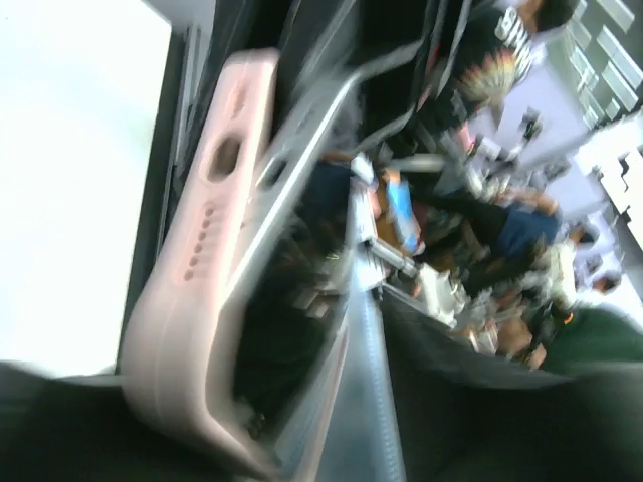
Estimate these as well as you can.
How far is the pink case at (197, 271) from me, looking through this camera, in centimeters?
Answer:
Its depth is about 5.7 centimeters.
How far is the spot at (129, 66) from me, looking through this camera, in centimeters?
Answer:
Its depth is about 54.4 centimeters.
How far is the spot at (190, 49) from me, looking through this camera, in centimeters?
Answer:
Its depth is about 68.0 centimeters.
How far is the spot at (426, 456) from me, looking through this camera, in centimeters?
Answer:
Its depth is about 7.8 centimeters.
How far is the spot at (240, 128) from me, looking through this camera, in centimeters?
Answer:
Its depth is about 7.3 centimeters.
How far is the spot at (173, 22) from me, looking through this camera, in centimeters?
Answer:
Its depth is about 70.9 centimeters.
